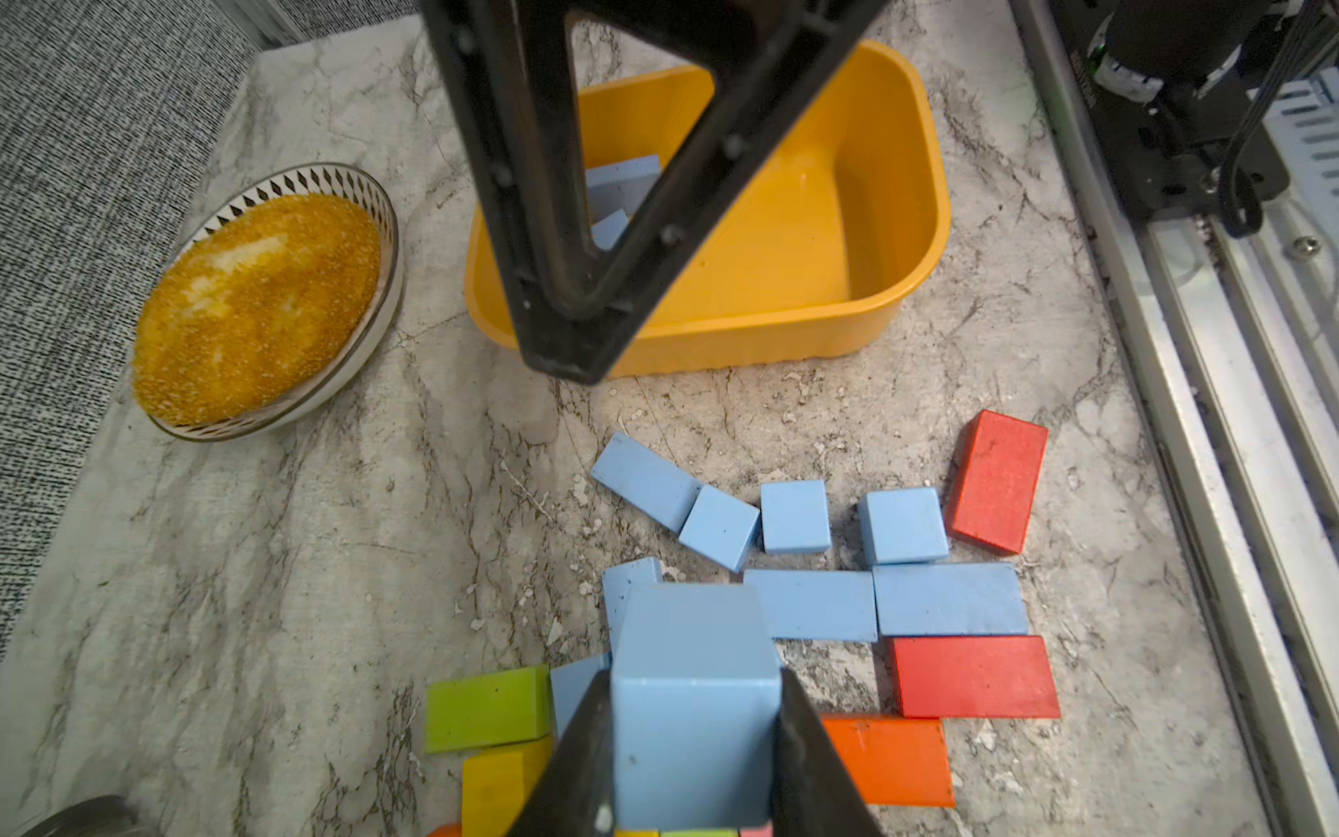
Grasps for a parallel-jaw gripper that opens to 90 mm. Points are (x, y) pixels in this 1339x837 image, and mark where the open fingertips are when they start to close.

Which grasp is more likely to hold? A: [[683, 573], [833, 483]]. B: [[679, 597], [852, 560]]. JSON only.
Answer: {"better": "A", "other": "slips"}

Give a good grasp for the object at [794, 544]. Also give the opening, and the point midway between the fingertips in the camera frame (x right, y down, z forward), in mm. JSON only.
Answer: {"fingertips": [[750, 469], [757, 598]], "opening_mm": 59, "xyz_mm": [35, 49, 231]}

